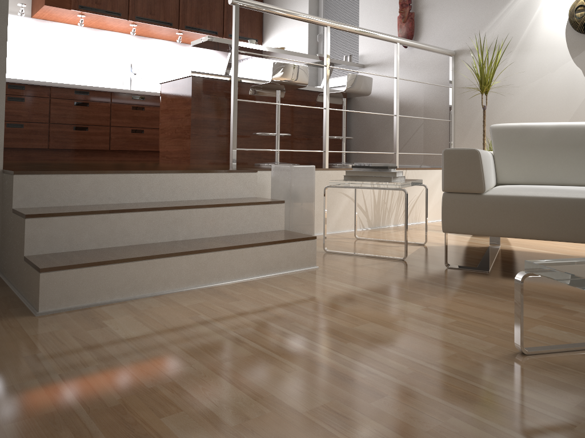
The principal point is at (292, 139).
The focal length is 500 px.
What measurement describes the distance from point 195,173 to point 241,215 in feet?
1.12

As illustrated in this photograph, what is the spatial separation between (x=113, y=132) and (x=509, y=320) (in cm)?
474

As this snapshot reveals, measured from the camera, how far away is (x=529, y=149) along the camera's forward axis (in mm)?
2722

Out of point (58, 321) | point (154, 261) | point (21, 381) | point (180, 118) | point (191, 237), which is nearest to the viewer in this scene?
point (21, 381)

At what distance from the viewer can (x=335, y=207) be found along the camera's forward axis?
138 inches

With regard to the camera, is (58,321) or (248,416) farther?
(58,321)

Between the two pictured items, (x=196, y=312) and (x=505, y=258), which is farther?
(x=505, y=258)

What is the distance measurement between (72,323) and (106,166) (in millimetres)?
1687

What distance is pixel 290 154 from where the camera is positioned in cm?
489

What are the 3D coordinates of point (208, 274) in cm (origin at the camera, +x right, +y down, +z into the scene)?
(-34, 54, 201)

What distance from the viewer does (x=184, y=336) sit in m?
1.45

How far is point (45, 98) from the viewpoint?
5071 mm

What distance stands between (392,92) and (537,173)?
2.43 metres

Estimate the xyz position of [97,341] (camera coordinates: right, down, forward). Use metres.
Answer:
(-0.55, 0.57, 1.40)

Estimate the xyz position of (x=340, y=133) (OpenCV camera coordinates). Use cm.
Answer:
(51, -6, 532)

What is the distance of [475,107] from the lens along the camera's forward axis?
14.1 feet

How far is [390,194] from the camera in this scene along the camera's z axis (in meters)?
3.86

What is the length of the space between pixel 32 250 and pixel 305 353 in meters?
1.12

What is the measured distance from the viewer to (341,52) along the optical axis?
19.0 feet

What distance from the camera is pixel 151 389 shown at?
1123mm

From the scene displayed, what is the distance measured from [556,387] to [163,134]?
3975 millimetres

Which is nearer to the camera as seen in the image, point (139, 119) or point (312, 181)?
point (312, 181)

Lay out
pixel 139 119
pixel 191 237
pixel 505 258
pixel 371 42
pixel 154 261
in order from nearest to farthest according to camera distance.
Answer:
pixel 154 261, pixel 191 237, pixel 505 258, pixel 371 42, pixel 139 119
